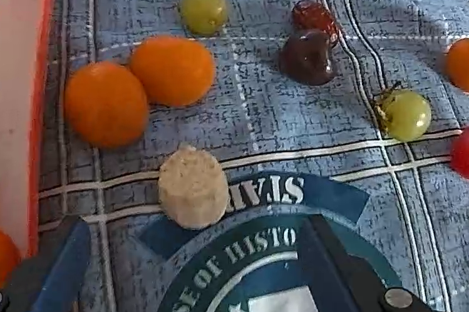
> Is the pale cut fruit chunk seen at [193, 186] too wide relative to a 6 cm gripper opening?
no
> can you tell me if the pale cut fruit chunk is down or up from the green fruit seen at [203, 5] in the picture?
down
